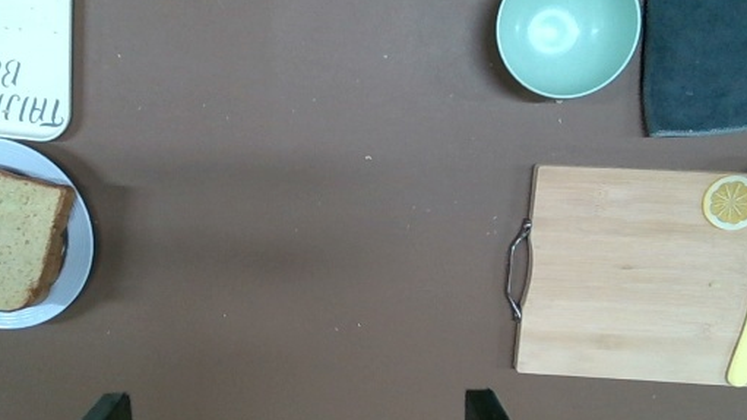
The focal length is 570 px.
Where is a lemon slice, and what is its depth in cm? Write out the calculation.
Position in the image: (733, 202)
Opposite edges: (732, 176), (732, 230)
Size in the image = 230 - 176 = 54 px
Actual size ≈ 5.7 cm
Depth = focal length * actual size / size in the image = 570 * 5.7 / 54 = 60.2 cm
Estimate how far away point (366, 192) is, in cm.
62.1
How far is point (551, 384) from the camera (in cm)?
64.4
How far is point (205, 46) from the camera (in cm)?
60.5
